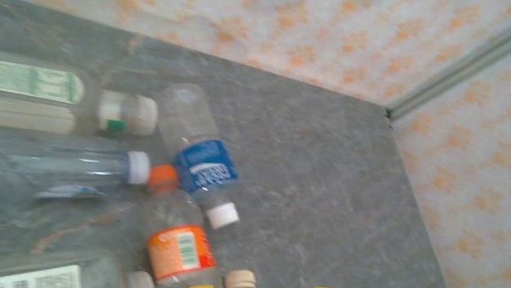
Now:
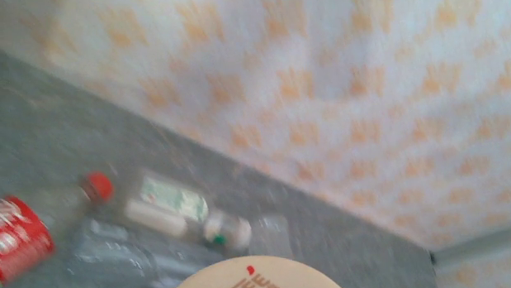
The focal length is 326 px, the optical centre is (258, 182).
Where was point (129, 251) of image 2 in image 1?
out of view
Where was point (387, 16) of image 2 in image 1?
out of view
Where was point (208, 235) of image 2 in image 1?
[102, 123]
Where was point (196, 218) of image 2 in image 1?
[69, 102]
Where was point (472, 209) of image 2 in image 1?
[423, 46]
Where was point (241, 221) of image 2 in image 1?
[141, 99]
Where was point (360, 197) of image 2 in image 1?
[298, 55]
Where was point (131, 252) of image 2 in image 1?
out of view
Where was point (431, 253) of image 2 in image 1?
[386, 108]
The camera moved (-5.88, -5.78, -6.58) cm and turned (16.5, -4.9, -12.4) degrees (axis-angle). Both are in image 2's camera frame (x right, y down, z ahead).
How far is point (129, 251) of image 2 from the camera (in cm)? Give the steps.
In image 1: out of view, so can't triangulate
Depth by eye ≈ 31.5 cm
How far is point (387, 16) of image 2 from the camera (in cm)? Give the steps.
In image 1: out of view, so can't triangulate
Depth by eye ≈ 36.0 cm
